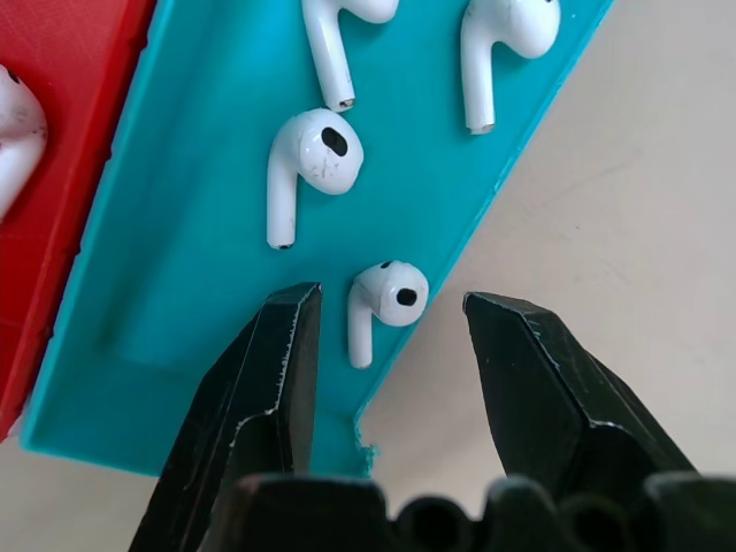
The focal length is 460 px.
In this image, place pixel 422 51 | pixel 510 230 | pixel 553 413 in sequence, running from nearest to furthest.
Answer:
1. pixel 553 413
2. pixel 422 51
3. pixel 510 230

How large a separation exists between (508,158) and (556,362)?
55mm

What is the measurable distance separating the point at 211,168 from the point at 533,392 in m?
0.075

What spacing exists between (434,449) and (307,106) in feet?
0.320

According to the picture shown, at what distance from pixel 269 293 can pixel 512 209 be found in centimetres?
6.3

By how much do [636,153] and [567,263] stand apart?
32mm

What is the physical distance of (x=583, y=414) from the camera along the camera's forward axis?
0.062 m

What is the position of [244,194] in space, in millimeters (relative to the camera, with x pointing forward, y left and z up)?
(97, 25, 17)

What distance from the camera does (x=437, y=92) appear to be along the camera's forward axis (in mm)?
95

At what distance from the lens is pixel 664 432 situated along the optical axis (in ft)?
0.204

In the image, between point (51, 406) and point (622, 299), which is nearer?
point (51, 406)

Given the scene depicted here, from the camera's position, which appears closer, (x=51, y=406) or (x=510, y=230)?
(x=51, y=406)

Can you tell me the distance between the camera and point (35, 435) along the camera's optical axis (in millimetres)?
82

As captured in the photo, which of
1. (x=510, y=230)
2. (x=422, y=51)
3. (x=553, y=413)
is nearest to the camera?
(x=553, y=413)

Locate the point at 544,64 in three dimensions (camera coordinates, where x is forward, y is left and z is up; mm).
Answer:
(98, -39, 45)

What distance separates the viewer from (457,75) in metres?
0.095

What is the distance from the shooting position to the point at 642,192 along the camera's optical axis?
118 millimetres

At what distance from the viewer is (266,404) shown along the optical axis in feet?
0.203

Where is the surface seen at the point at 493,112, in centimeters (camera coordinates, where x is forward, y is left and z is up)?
(9.6, -2.8, 3.5)

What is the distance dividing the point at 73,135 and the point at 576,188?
0.373 feet

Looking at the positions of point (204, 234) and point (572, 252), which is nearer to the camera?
point (204, 234)

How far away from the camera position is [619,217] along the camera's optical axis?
0.120 m

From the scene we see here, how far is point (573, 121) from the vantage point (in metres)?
0.106
